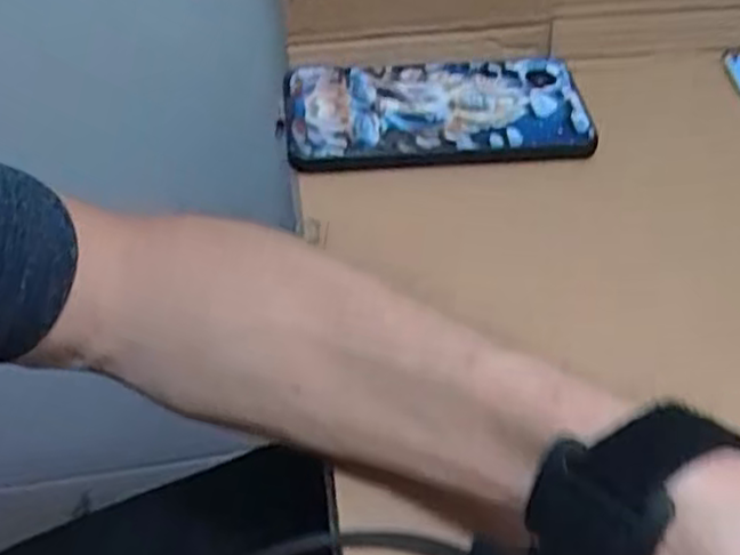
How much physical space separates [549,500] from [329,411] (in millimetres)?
95

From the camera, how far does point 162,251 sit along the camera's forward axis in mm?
349

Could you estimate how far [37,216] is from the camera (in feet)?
1.049

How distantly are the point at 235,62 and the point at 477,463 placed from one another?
12.68 inches

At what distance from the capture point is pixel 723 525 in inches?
7.59

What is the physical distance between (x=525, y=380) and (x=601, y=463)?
0.041 meters

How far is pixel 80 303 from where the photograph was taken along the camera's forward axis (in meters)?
0.346

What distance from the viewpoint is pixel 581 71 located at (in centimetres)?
48.2

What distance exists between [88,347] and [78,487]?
57.7 centimetres

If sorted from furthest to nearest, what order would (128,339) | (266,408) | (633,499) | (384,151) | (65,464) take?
(65,464) → (384,151) → (128,339) → (266,408) → (633,499)

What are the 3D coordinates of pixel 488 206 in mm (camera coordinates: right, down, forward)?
(63, -38, 430)

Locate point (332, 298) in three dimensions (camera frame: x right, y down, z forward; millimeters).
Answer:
(-13, 8, 308)

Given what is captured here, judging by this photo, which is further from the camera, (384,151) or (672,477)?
(384,151)

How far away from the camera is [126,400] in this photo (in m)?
0.825

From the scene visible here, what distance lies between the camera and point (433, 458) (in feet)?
0.876

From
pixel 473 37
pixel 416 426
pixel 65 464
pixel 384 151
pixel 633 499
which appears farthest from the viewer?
pixel 65 464

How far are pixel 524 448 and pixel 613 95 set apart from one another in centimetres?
29.9

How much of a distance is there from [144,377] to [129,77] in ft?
0.807

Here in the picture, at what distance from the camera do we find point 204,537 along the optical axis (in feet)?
1.799

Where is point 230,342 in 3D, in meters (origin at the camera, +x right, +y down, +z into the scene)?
(-0.052, 0.024, 0.313)

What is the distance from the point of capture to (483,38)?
47.1cm

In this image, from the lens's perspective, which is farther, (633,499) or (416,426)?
(416,426)

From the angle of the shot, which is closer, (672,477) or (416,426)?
(672,477)
